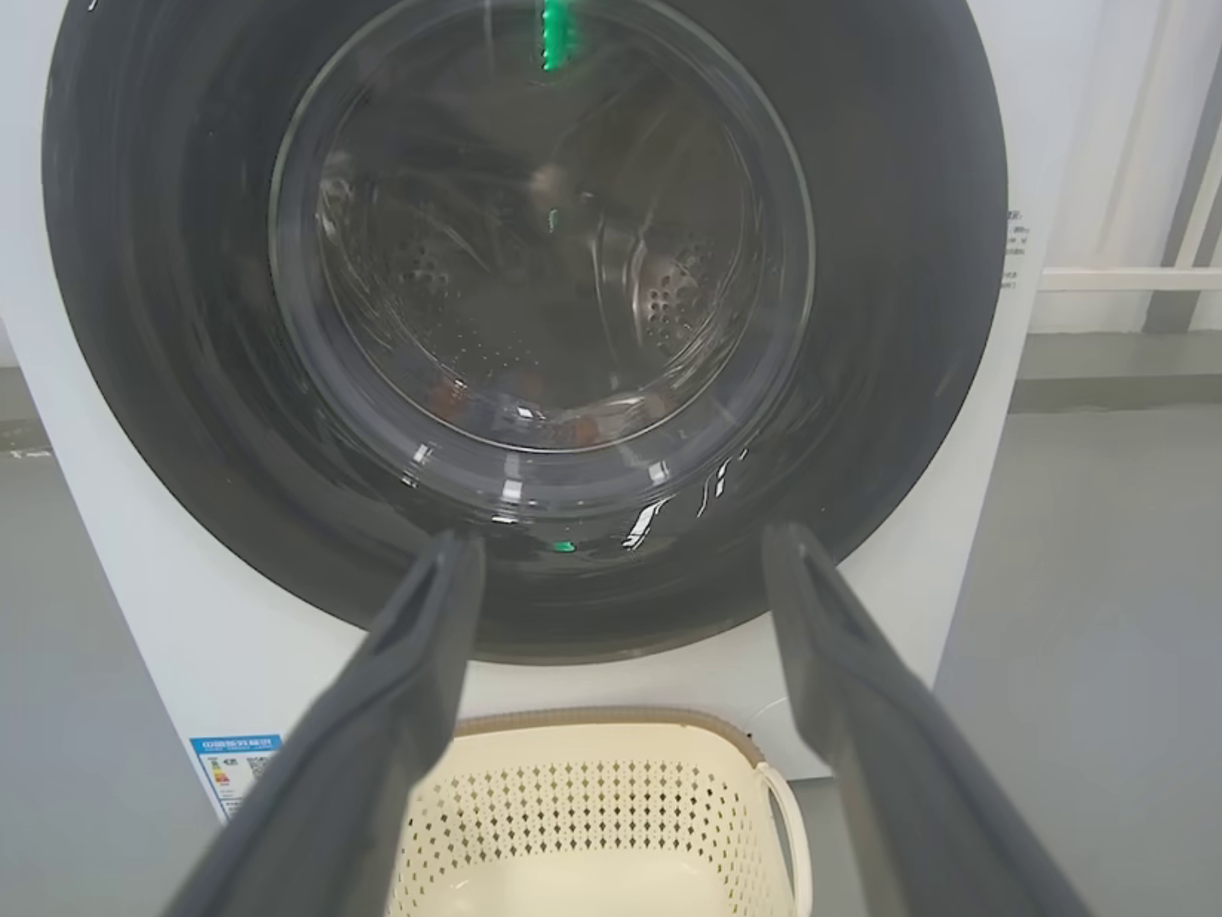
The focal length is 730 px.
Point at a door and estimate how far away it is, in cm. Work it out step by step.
Location: (169, 269)
Edge pixels: (60, 281), (998, 281)
Size in pixels = 998 - 60 = 938 px
True size ≈ 46.4 cm
Depth = focal length * true size / size in pixels = 730 * 46.4 / 938 = 36.1 cm
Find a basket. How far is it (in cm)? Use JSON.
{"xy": [586, 806], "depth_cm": 54.5}
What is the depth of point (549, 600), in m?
0.443
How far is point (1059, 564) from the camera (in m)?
0.898
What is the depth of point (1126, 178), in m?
1.170
